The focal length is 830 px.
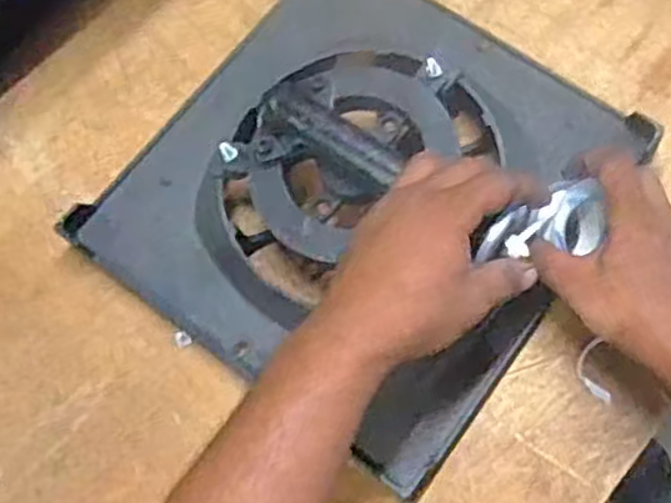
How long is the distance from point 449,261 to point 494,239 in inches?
2.18

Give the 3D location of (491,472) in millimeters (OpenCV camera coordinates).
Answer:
(103, 142, 538)

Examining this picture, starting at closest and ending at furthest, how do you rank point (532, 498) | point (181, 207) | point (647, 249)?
1. point (647, 249)
2. point (532, 498)
3. point (181, 207)

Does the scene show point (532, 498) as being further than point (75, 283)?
No

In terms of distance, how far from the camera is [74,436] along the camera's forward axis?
1.950ft

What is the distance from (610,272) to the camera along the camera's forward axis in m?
0.46

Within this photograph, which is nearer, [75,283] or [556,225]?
[556,225]

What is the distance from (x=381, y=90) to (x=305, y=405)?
0.798ft

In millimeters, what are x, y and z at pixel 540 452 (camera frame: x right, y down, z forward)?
(134, 130, 535)

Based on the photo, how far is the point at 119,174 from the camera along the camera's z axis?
0.63 metres

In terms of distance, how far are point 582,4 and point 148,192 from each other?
0.35 metres

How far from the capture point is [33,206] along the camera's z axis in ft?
2.12

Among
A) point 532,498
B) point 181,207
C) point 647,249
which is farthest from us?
point 181,207

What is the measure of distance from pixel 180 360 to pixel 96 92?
222 millimetres

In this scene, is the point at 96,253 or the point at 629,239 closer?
the point at 629,239

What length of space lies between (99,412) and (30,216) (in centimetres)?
15.3

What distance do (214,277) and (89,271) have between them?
95 mm

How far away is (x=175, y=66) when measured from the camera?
662 mm

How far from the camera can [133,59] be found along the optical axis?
672 mm

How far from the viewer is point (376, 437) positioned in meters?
0.54

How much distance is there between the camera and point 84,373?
60.6cm

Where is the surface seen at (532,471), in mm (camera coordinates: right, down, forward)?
(129, 142, 533)

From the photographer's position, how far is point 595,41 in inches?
23.87
